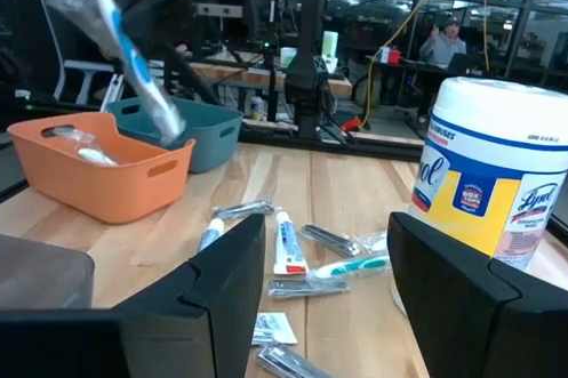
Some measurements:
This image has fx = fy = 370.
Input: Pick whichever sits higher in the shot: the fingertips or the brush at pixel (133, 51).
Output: The brush at pixel (133, 51).
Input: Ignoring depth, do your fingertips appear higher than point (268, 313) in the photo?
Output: Yes.
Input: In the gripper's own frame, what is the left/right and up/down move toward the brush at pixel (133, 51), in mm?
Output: Left by 145 mm and up by 44 mm.
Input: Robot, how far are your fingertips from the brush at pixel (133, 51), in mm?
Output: Roughly 264 mm.
